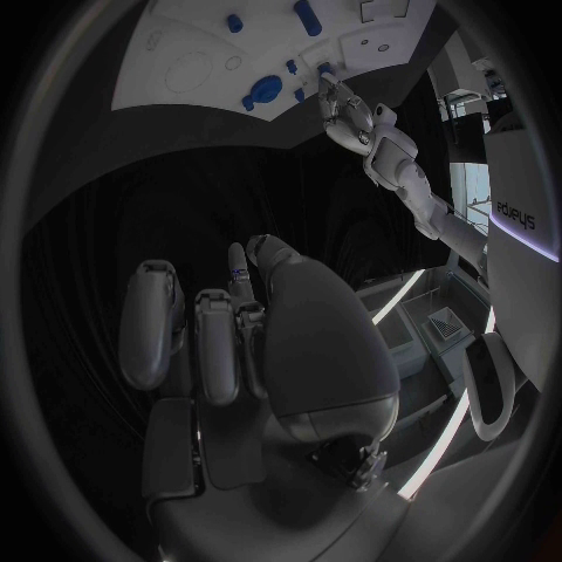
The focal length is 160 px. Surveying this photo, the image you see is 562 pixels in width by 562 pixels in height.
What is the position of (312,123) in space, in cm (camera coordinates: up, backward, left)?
(44.2, -44.3, -12.4)

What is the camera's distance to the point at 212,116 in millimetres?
217

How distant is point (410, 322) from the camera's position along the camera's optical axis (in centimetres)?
210.0

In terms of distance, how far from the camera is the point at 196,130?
229 millimetres

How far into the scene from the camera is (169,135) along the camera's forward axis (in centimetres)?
19.3

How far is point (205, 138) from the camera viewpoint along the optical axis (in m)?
0.274

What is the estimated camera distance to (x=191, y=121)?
0.197 metres

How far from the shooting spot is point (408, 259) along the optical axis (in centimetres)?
114.9

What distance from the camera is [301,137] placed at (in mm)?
559

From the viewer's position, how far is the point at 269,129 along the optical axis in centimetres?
38.5
